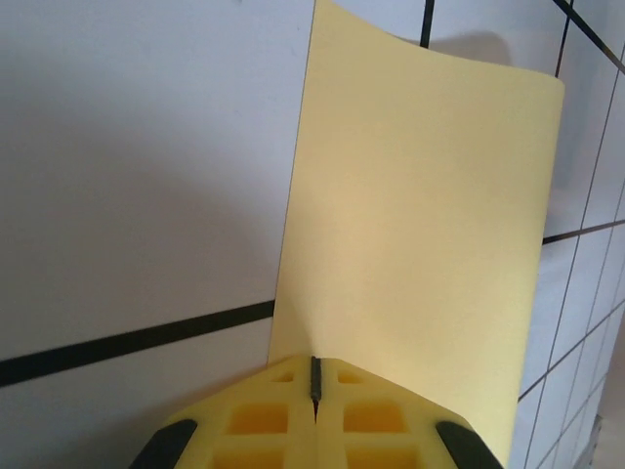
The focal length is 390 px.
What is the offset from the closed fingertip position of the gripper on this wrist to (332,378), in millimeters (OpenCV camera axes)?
(3, -5, -14)

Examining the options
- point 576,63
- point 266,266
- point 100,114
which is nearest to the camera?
point 100,114

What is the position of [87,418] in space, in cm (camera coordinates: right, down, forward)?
(-3.6, 3.0, 6.2)

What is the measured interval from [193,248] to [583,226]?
267 millimetres

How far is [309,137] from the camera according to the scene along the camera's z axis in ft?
0.263

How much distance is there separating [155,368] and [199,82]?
0.164 ft

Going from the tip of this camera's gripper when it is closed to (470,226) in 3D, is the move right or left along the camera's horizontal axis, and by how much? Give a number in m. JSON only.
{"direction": "right", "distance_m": 0.046}

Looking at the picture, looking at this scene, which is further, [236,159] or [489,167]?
[489,167]

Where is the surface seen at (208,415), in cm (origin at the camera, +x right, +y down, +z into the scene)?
(-1.8, 3.1, 6.6)

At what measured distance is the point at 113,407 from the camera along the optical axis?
6.5cm

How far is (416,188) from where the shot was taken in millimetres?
103

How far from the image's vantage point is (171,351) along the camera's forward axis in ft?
0.229

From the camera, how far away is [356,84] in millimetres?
86

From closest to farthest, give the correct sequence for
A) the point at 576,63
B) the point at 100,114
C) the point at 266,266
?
the point at 100,114, the point at 266,266, the point at 576,63

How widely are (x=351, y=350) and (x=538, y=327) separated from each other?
17.8 cm

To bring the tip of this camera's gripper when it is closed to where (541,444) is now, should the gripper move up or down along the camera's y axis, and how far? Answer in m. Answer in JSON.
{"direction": "down", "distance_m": 0.130}

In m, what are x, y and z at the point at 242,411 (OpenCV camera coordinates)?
(-0.013, 0.032, 0.071)

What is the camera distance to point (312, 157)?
0.082 meters

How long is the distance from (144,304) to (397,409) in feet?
0.157

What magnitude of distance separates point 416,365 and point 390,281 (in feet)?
0.097

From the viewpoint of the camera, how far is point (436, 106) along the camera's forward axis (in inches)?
4.01

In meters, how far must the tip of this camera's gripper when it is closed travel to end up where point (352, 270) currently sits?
0.028

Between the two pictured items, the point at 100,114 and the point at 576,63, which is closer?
the point at 100,114

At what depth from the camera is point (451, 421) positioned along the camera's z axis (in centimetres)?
6.3

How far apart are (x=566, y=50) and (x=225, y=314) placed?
0.182 m

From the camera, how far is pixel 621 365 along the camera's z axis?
514mm
